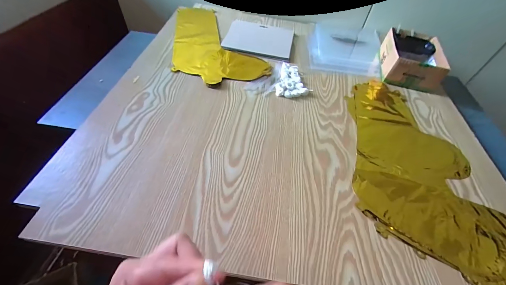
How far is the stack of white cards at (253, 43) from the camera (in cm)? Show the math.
Opposite edges: (226, 34), (292, 46)
True span ≈ 19.8 cm
Span in the image = √((292 - 226)² + (46 - 34)²) = 67 px
Focal length ≈ 230 px
Depth = focal length · true span / span in the image = 230 · 19.8 / 67 = 68.0 cm
